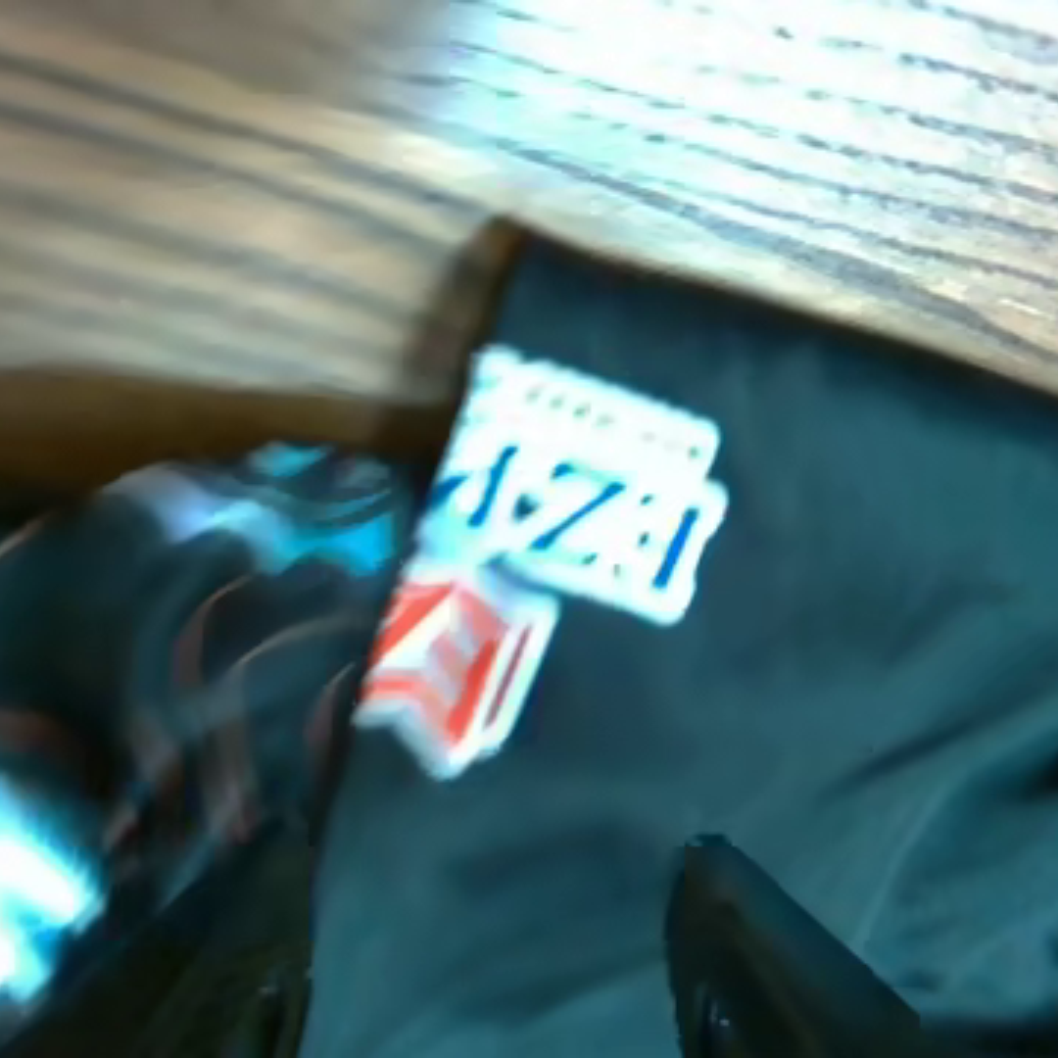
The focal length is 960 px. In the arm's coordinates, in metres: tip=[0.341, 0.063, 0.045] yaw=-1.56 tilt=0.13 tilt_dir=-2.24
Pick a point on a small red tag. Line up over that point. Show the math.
Small red tag: pixel (454, 662)
Where the gripper would land: (464, 625)
Error right in the picture ≈ -0.002 m
Error up in the picture ≈ -0.006 m
Picture right, in the arm's axes = (cos(yaw), sin(yaw)) = (cos(-1.56), sin(-1.56)) = (0.011, -1.000)
Picture up, in the arm's axes = (-sin(yaw), cos(yaw)) = (1.000, 0.011)
Move = error right · picture right + error up · picture up = -0.002 · (0.011, -1.000) + (-0.006) · (1.000, 0.011) = (-0.006, 0.002) m
Goal = tip + move = (0.341, 0.063) + (-0.006, 0.002) = (0.335, 0.065) m
Distance to move = √((-0.006)² + 0.002²) = 0.006 m
Lined up before moving (within 0.02 m)? 0.006 < 0.02, so yes
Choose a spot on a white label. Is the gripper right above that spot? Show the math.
White label: pixel (586, 486)
Where the gripper would land: (464, 625)
Error right in the picture ≈ 0.016 m
Error up in the picture ≈ 0.019 m
Picture right, in the arm's axes = (cos(yaw), sin(yaw)) = (cos(-1.56), sin(-1.56)) = (0.011, -1.000)
Picture up, in the arm's axes = (-sin(yaw), cos(yaw)) = (1.000, 0.011)
Move = error right · picture right + error up · picture up = 0.016 · (0.011, -1.000) + 0.019 · (1.000, 0.011) = (0.019, -0.016) m
Goal = tip + move = (0.341, 0.063) + (0.019, -0.016) = (0.360, 0.047) m
Distance to move = √(0.019² + (-0.016)²) = 0.025 m
Lined up (within 0.02 m)? 0.025 ≥ 0.02, so no
